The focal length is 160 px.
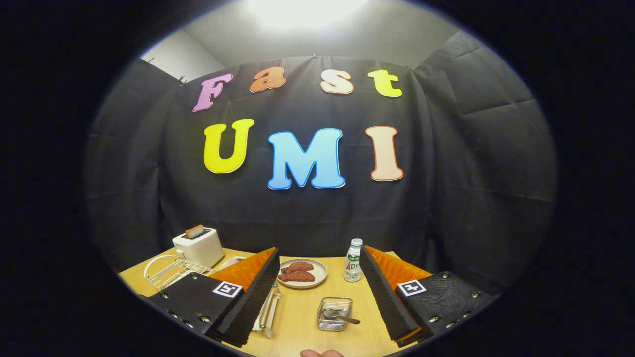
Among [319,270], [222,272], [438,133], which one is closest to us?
[222,272]

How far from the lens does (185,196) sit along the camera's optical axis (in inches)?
27.10

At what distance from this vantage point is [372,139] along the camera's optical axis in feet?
2.32

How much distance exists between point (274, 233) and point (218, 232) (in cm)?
32.4

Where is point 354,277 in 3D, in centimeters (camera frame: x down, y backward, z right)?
(35.6, -45.3, 10.7)

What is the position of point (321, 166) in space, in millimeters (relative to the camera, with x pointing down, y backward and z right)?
(-90, -699, -4)

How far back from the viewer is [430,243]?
69.3cm

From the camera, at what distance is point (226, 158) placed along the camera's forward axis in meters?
0.70

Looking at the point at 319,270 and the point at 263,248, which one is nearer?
the point at 319,270

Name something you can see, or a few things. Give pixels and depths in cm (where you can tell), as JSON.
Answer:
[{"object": "clear holder", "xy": [268, 312]}, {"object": "wooden table", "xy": [297, 327]}, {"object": "white wire dish rack", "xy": [170, 271]}, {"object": "small bottle", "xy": [353, 261], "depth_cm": 44.8}, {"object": "small wire basket", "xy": [334, 321]}, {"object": "white toaster", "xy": [199, 246], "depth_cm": 43.5}]

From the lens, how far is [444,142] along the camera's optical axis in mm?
629

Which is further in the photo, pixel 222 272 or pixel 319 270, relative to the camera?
pixel 319 270

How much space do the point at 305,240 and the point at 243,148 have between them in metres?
0.58

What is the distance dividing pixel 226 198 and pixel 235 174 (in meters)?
0.14

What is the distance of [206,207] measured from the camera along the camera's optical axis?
69.3 cm

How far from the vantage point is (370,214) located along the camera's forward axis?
27.64 inches

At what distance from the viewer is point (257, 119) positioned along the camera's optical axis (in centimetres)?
70.5

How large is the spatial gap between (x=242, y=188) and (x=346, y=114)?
0.64 meters
